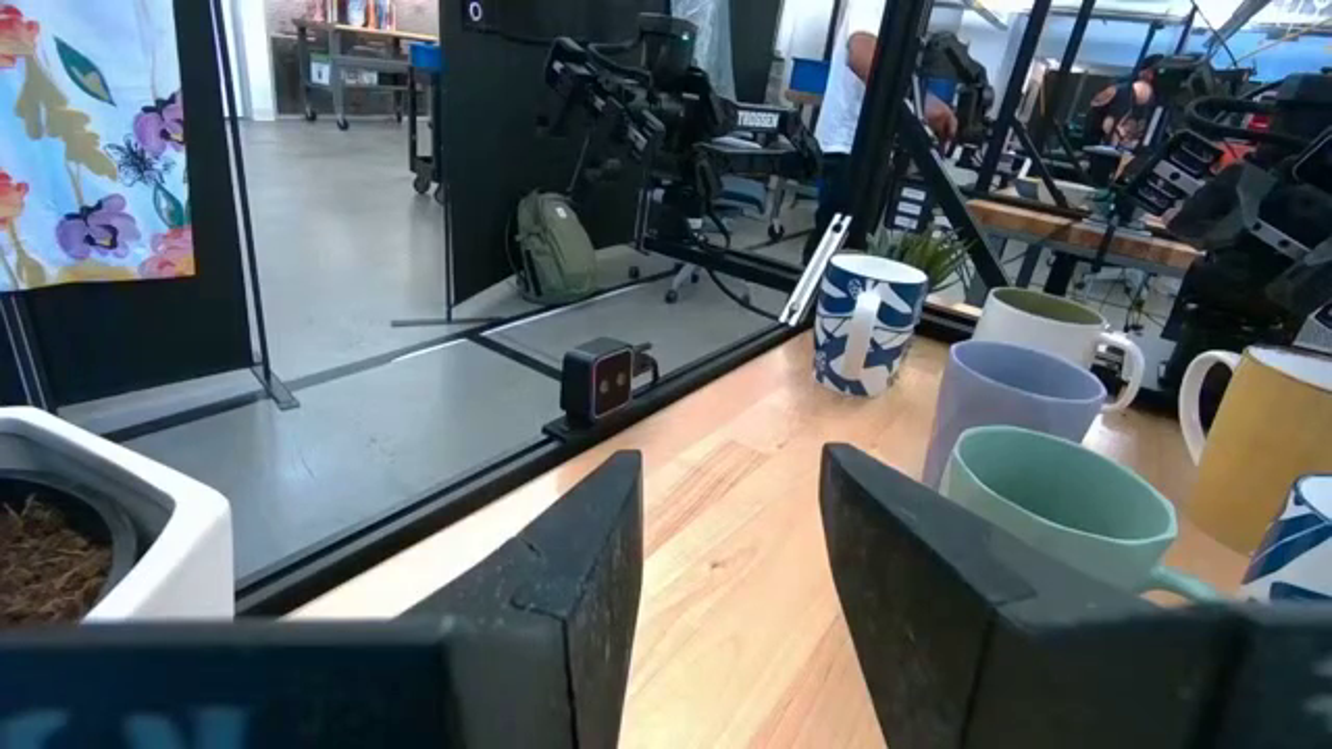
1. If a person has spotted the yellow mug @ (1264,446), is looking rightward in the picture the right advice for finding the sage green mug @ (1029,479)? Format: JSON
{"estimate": "no"}
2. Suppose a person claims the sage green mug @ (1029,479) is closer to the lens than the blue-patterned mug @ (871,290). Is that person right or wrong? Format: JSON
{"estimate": "right"}
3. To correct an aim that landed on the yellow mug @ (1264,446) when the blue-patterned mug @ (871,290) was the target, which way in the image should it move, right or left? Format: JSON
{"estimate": "left"}
